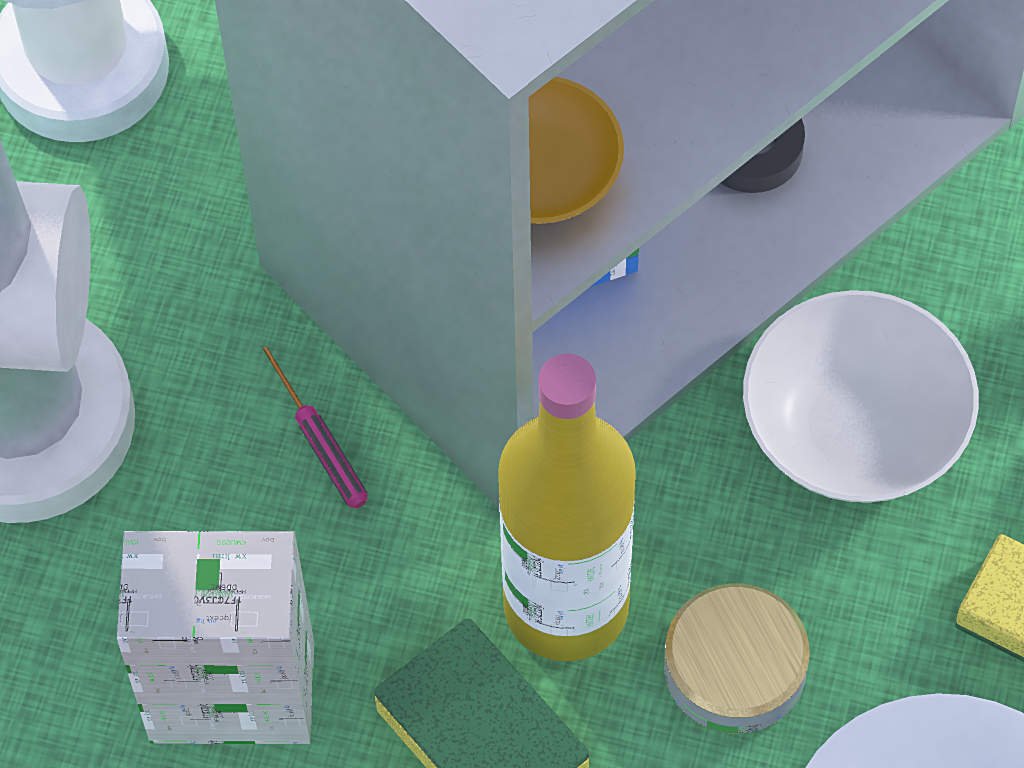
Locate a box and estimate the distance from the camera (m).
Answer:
[217, 636], 1.805 m

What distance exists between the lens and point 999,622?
6.396 feet

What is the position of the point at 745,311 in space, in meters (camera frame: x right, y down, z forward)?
(0.146, -0.045, 2.064)

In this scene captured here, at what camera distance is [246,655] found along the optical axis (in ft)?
5.993

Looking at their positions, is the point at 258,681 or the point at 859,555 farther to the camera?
the point at 859,555

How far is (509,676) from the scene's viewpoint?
6.354 ft

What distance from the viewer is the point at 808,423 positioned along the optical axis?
80.24 inches

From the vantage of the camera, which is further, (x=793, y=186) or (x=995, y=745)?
(x=793, y=186)

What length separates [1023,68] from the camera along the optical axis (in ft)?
6.793

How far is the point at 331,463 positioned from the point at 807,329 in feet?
1.004

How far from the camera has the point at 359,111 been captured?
68.87 inches

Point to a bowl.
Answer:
[860, 396]

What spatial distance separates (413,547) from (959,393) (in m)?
0.347

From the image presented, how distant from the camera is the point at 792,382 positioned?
6.706 ft

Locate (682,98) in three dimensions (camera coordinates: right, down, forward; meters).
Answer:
(0.096, -0.160, 1.849)

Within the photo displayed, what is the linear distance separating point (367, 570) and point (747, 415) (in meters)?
0.249

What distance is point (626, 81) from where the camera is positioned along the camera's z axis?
185.4 centimetres

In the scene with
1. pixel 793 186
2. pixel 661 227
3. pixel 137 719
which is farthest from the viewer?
pixel 793 186

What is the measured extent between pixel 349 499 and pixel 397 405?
0.076 m
